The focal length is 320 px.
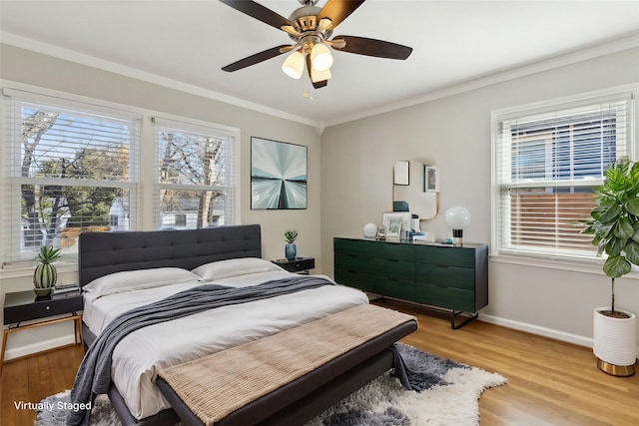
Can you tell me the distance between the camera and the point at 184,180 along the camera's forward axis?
372 cm

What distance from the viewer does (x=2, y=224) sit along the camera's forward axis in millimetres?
2609

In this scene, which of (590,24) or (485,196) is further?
(485,196)

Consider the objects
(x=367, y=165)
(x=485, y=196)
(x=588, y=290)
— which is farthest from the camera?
(x=367, y=165)

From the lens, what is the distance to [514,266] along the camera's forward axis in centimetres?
335

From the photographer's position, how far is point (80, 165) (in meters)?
3.02

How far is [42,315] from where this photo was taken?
2.48m

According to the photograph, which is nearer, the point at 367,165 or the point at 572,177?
the point at 572,177

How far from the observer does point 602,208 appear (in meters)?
2.54

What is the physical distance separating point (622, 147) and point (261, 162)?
151 inches

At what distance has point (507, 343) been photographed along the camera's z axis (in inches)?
118

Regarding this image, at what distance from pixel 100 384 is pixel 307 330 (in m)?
1.16

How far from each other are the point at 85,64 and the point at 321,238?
146 inches

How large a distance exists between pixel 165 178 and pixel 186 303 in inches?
72.4

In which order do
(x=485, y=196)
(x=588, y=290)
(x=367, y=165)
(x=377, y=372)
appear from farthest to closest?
(x=367, y=165), (x=485, y=196), (x=588, y=290), (x=377, y=372)

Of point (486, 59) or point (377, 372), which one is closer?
point (377, 372)

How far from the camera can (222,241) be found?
3785 mm

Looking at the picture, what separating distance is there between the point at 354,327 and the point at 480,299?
1949 mm

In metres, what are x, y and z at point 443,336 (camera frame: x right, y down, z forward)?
(1.24, 1.23, 3.15)

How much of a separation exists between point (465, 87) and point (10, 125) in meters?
4.41

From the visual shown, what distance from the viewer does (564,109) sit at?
3051 millimetres

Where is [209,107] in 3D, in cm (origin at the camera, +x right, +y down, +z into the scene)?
(-135, -130, 389)

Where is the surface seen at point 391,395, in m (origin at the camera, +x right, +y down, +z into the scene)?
(0.48, 1.21, 2.11)
